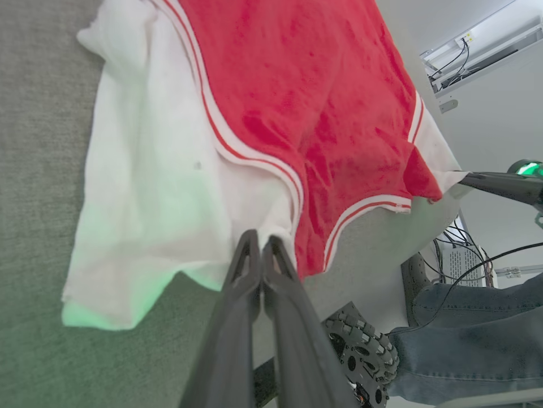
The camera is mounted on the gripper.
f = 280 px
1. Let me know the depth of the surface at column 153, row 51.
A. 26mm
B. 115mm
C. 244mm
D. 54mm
B.
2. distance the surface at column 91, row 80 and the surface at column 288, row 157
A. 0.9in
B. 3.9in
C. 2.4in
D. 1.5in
B.
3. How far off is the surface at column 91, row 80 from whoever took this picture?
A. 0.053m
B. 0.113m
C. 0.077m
B.
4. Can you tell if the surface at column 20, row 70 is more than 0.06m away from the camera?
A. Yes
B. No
A.
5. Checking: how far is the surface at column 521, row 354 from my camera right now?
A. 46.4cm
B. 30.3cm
A.
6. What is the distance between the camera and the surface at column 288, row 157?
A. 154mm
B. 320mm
A.
